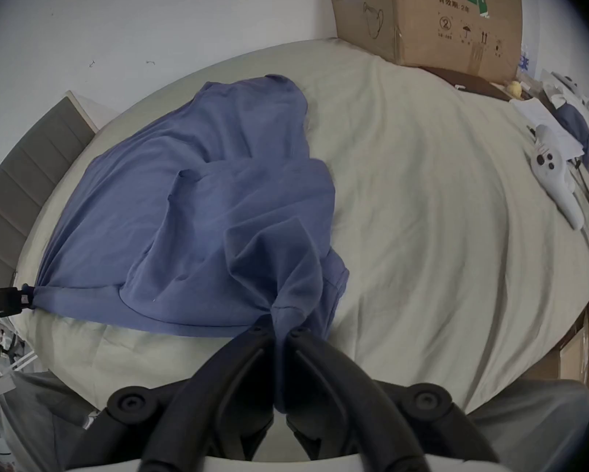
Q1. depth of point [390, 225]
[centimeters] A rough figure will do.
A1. 15

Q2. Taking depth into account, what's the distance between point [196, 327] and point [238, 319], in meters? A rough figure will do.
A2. 0.04

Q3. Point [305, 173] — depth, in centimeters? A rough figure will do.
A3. 18

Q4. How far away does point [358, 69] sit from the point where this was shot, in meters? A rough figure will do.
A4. 0.34

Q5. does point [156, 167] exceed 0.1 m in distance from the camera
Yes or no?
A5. Yes

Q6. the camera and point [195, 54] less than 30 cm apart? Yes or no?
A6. No

